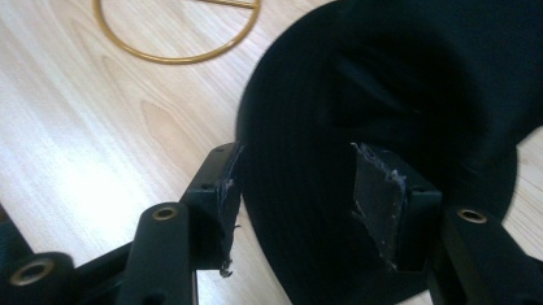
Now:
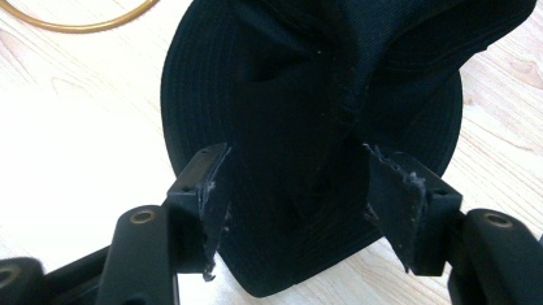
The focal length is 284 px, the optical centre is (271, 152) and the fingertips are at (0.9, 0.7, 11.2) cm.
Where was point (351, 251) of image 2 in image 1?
[407, 295]
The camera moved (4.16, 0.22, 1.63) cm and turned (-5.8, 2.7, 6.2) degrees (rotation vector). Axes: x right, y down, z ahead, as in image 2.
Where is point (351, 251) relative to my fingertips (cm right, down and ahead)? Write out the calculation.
In image 1: (407, 295)
Lens distortion: small
With the camera's turn undone = (407, 295) rotated by (5.8, -2.7, -6.2) degrees = (398, 244)
Disparity in x = 398 - 351 = 47 px
Pixels from centre = 398 - 271 = 127 px
Depth = (focal length * move right - pixels from centre * move ahead) / disparity = (284 * 4.16 - 127 * 1.63) / 47 = (1181.44 - 207.01) / 47 = 974.43 / 47 = 20.7 cm
Right of the camera = (x - centre x) * depth / focal length = (351 - 271) * 20.7 / 284 = 5.8 cm
Down from the camera = (y - centre y) * depth / focal length = (251 - 152) * 20.7 / 284 = 7.2 cm
Offset = (right, down, depth) - fingertips = (5.8, 7.2, 20.7) - (0.9, 0.7, 11.2) = (4.9, 6.5, 9.5) cm
Between the fingers? no
